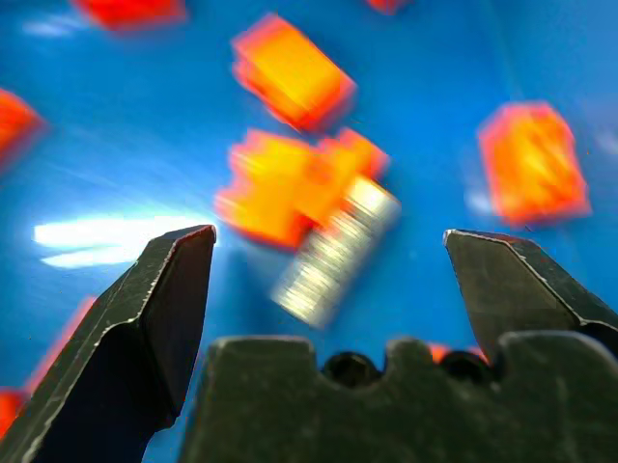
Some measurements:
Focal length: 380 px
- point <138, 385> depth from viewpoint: 0.064 m
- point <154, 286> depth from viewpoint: 0.066 m
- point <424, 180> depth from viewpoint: 0.125 m
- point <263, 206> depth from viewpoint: 0.109 m
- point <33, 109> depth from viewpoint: 0.130 m
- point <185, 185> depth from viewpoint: 0.124 m
